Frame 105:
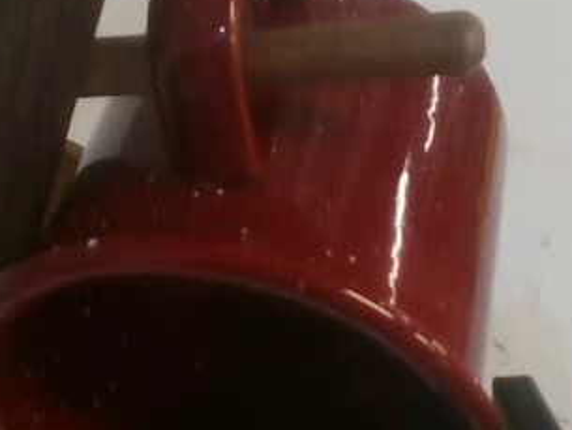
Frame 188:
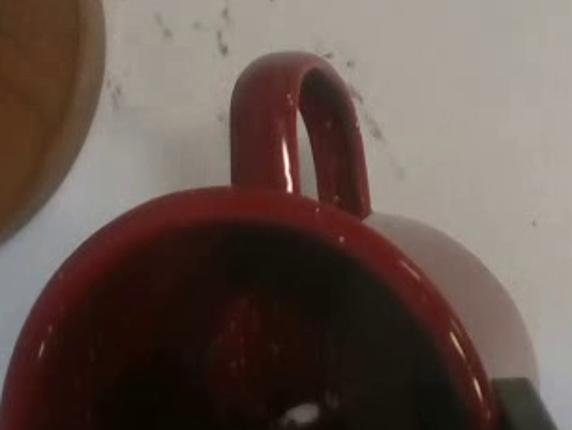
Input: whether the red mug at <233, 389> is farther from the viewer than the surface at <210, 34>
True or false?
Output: false
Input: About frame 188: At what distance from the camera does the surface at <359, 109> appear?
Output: Depth: 313 millimeters.
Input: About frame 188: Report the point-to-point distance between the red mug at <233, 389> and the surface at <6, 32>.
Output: Around 146 millimeters, point to point.
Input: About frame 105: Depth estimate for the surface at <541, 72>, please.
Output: Estimated at 438 millimeters.
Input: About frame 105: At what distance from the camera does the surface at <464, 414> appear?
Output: Maybe 164 millimeters.
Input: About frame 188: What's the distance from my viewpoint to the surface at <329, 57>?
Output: The camera is 316 millimeters from the surface at <329, 57>.
